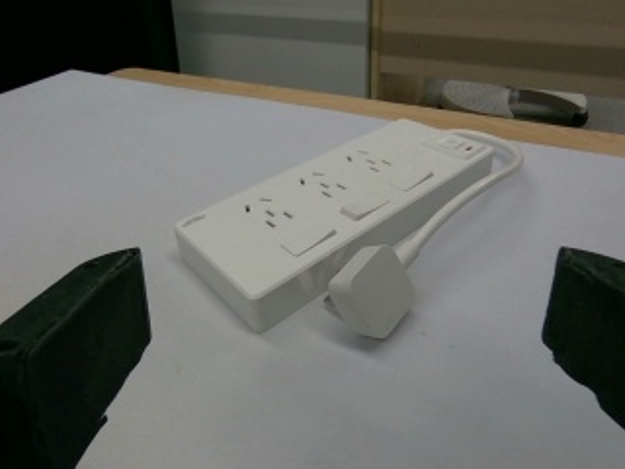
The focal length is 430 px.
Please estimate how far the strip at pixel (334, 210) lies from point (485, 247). Measured in 3D, the distance from the strip at pixel (334, 210) to point (485, 247) is 9.4 centimetres.
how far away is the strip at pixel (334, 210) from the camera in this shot The depth of the strip at pixel (334, 210) is 25.3 centimetres.
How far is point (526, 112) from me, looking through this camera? In camera coordinates, point (526, 112) has a depth of 178.6 centimetres.
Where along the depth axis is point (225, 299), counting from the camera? The range from the camera to point (225, 299) is 22.8 centimetres.
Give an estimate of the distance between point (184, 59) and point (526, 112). The real-world distance between point (184, 59) and point (526, 112) is approximately 146.9 centimetres.
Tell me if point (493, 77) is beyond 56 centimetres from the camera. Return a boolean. True
